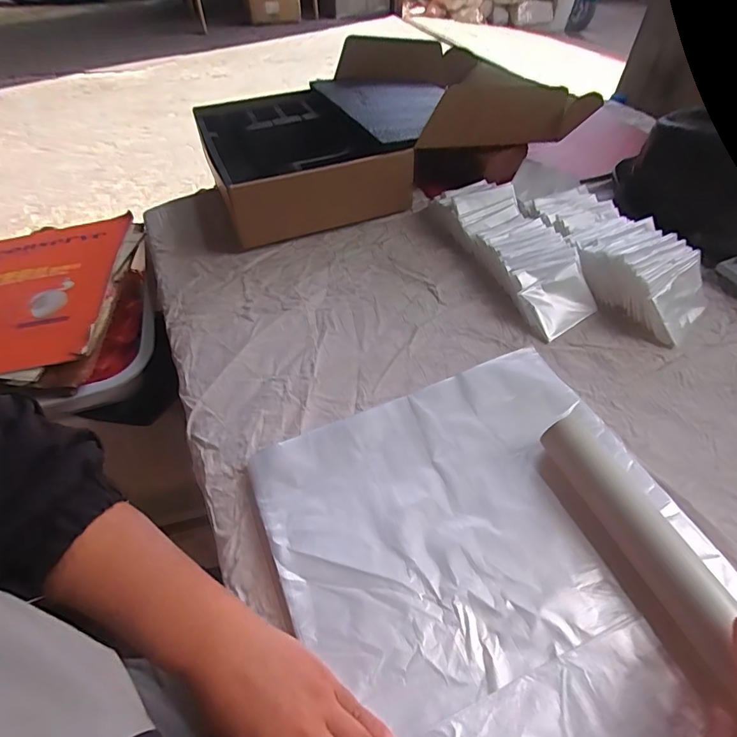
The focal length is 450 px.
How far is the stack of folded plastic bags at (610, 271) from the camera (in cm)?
55.8
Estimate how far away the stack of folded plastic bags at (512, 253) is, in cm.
57.5
